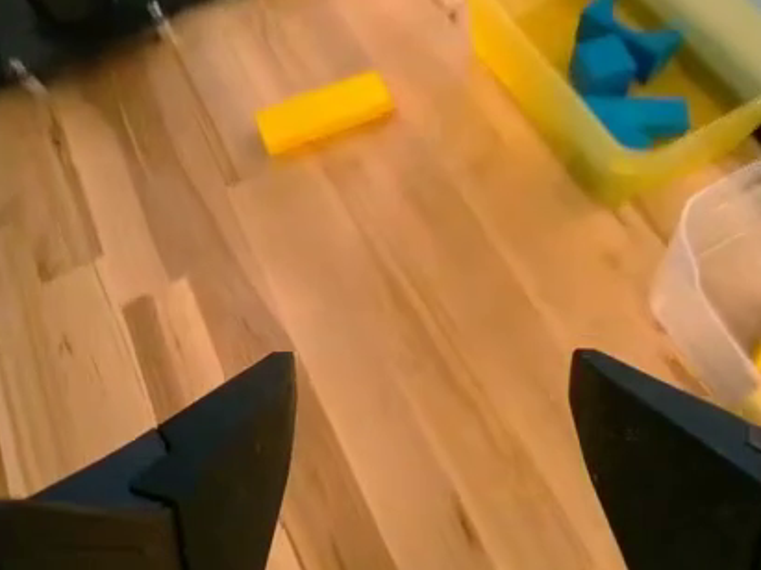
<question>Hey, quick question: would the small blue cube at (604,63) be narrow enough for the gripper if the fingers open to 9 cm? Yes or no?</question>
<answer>Yes</answer>
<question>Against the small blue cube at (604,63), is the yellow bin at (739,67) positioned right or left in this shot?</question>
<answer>Right</answer>
